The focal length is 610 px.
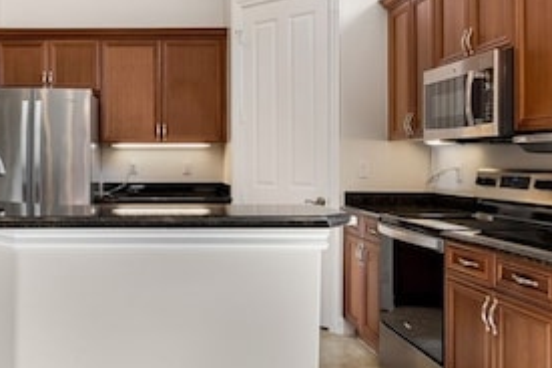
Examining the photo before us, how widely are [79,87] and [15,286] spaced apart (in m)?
3.43

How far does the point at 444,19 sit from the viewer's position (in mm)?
3548

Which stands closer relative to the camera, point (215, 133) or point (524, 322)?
point (524, 322)

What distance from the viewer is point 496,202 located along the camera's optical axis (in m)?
3.61

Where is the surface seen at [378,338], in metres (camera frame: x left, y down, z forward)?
(-0.55, 0.88, 3.72)

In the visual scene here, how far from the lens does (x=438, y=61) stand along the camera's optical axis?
11.8 ft

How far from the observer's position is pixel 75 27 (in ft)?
16.6

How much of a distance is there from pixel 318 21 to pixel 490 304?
2.43 meters

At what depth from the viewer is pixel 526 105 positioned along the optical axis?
288cm

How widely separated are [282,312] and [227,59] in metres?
3.42

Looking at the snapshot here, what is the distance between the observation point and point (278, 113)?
4.55 meters

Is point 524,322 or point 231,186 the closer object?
point 524,322

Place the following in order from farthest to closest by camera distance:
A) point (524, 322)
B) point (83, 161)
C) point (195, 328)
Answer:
point (83, 161)
point (524, 322)
point (195, 328)

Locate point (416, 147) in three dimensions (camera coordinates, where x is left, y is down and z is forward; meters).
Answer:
(-0.90, -0.25, 4.38)

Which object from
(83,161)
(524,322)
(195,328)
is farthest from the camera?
(83,161)

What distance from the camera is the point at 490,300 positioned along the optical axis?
2580 mm

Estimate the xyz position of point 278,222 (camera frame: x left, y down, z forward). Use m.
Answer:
(0.01, 0.11, 1.80)

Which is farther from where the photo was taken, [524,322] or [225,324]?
[524,322]

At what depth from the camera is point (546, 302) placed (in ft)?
7.46

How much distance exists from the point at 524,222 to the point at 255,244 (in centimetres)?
192

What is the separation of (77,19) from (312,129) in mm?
2384

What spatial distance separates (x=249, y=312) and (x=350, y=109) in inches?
103

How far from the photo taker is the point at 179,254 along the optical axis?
1824 millimetres
